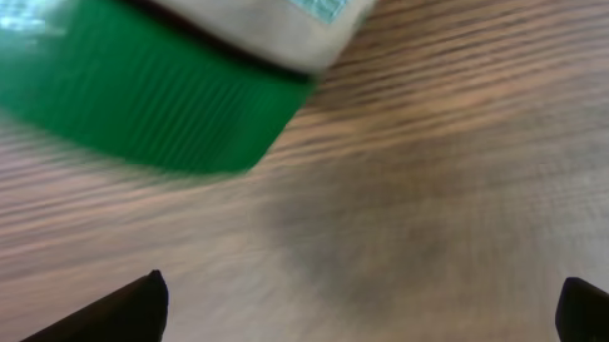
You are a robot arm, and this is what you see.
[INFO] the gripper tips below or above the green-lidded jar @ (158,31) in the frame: below
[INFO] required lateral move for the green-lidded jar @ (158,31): left
